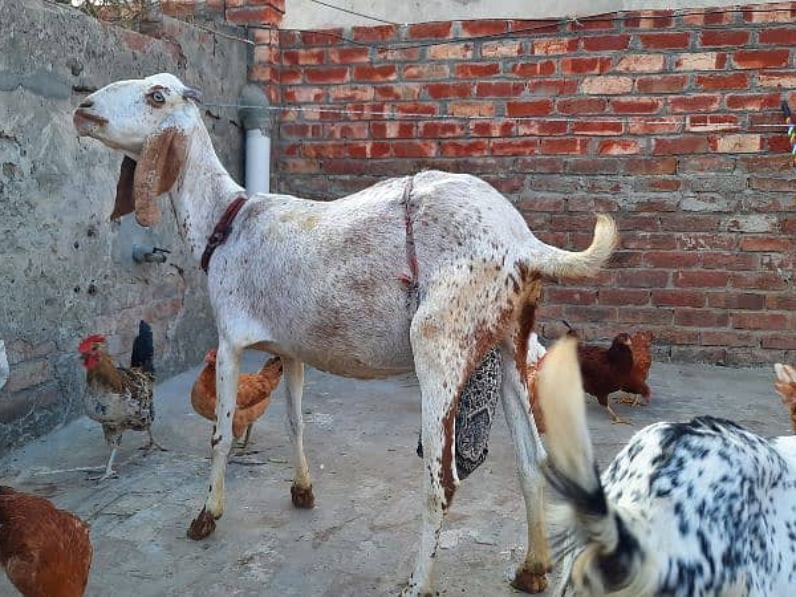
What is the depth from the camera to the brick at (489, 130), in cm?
596.5
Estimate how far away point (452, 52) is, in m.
6.01
